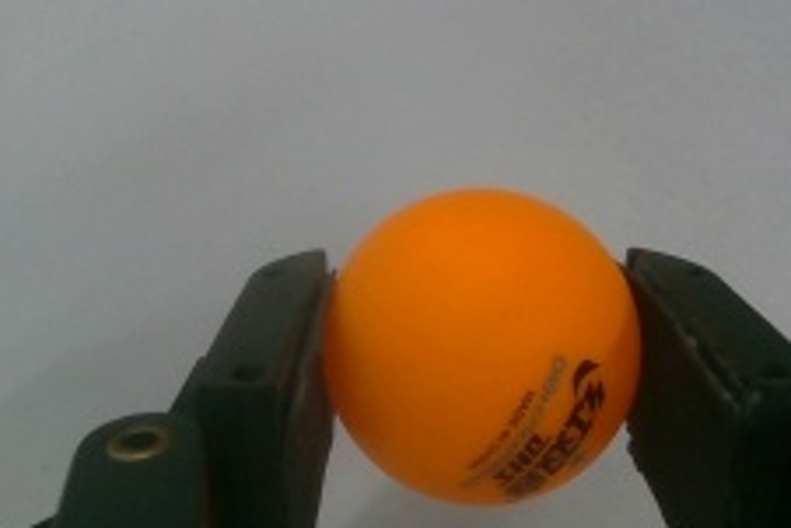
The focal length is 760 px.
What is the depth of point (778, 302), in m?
0.192
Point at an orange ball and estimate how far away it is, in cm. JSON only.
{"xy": [481, 323], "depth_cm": 6.9}
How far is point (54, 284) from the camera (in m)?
0.166
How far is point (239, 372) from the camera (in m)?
0.073
